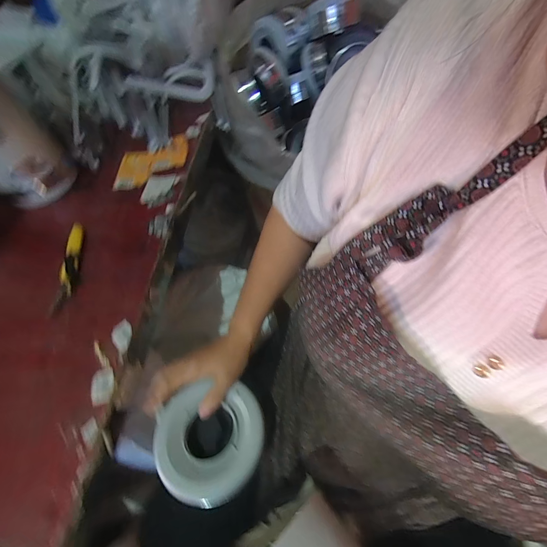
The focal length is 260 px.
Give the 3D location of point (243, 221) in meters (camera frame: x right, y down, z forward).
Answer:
(-0.119, -0.202, 1.024)

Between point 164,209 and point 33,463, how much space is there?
1.294 feet

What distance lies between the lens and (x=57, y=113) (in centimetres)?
54.5

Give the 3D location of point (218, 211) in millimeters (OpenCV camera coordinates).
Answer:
(-193, -218, 924)

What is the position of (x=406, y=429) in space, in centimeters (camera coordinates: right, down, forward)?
(10.0, 11.8, 19.7)

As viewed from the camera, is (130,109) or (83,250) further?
(130,109)

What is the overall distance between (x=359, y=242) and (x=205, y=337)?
55.7 centimetres

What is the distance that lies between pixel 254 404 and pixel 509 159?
1.118ft

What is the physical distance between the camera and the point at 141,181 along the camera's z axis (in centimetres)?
51.8

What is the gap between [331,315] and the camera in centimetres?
24.3

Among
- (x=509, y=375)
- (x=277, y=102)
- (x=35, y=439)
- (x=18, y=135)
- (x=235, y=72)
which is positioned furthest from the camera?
(x=277, y=102)

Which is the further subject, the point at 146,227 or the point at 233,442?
the point at 146,227

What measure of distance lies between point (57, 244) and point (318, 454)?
21.05 inches

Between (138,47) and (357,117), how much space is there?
0.640m

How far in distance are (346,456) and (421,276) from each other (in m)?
0.275

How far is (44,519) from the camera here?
0.944 ft

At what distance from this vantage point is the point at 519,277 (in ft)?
0.490

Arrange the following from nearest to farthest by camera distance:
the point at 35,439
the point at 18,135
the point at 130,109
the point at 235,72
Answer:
the point at 35,439 → the point at 18,135 → the point at 130,109 → the point at 235,72

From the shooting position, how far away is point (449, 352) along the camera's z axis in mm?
192

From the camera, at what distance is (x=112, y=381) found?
352mm

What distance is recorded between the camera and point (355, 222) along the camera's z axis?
0.200 m

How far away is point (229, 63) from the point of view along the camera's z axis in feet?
2.199

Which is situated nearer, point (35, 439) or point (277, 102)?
point (35, 439)
